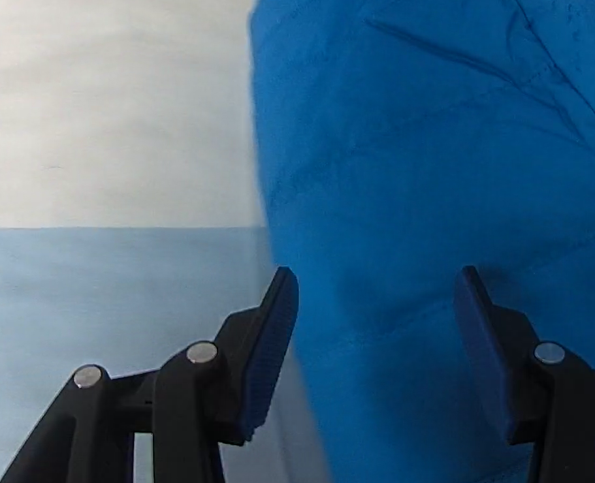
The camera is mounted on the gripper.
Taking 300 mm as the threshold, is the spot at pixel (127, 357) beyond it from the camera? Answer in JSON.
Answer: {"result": false}
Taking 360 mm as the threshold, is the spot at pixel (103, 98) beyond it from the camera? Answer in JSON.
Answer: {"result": false}
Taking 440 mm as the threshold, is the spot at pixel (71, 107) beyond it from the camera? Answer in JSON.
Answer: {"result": false}
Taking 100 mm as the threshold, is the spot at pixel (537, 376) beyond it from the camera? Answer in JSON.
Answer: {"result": false}
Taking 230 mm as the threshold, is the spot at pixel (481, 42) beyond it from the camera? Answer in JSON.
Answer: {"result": false}
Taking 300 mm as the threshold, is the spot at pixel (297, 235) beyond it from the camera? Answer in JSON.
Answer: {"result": false}
